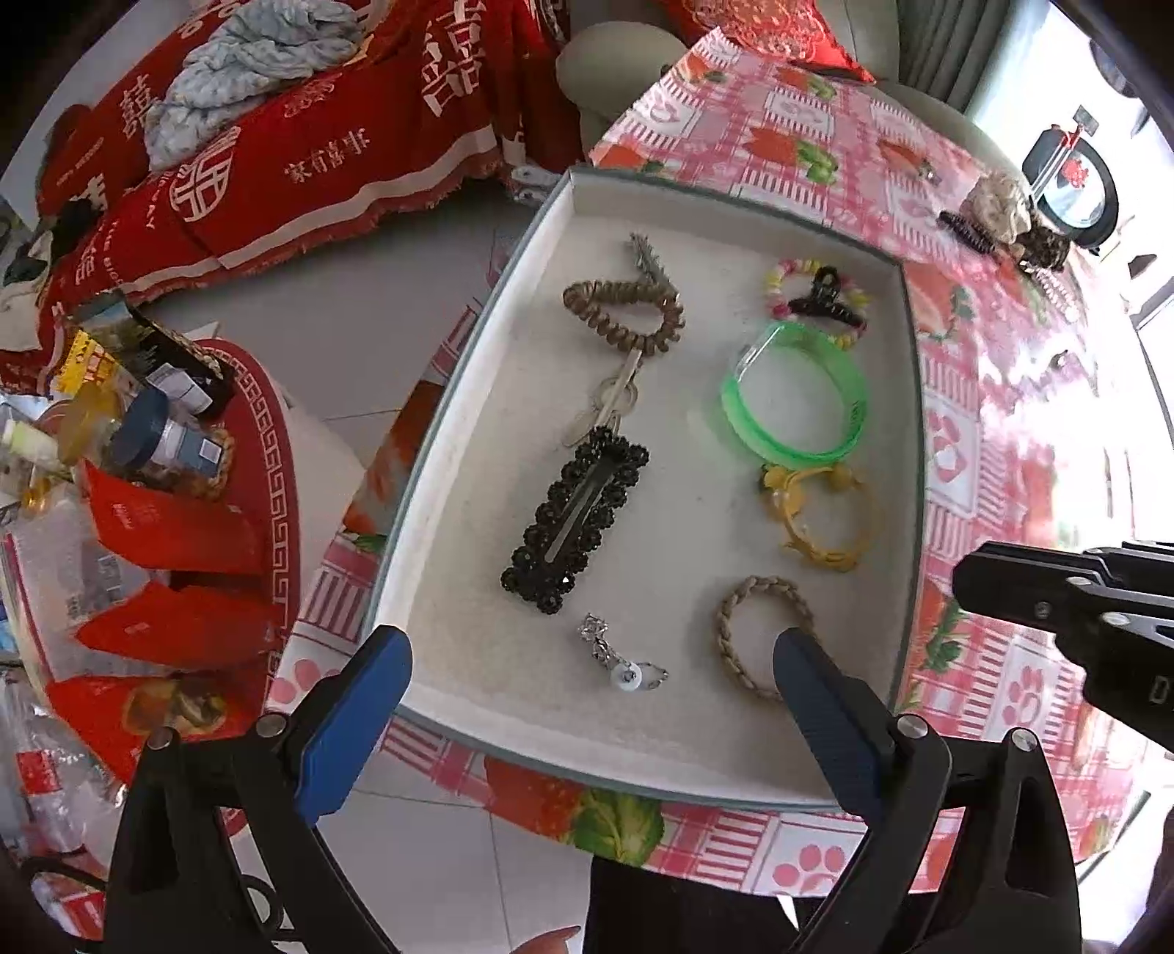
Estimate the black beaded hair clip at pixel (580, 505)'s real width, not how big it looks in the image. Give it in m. 0.027 m
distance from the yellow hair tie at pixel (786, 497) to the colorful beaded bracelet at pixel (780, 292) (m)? 0.120 m
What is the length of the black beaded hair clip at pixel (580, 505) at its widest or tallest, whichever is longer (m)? 0.080 m
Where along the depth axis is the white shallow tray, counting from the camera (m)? 0.171 m
